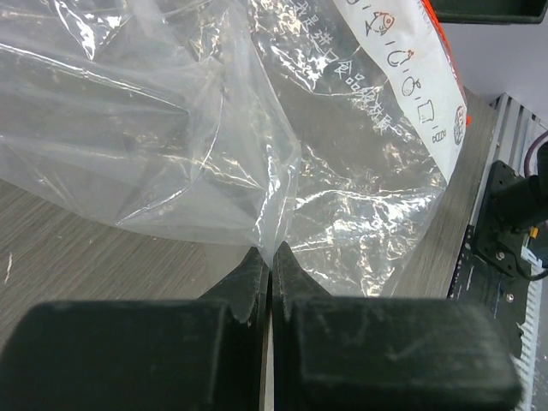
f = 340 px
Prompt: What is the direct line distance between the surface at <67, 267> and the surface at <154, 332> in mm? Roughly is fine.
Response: 301 millimetres

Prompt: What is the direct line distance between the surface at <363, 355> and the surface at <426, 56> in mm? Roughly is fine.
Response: 191 millimetres

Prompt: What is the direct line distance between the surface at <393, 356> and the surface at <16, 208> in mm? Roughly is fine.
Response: 348 millimetres

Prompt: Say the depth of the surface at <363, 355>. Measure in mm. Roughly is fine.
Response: 31 millimetres

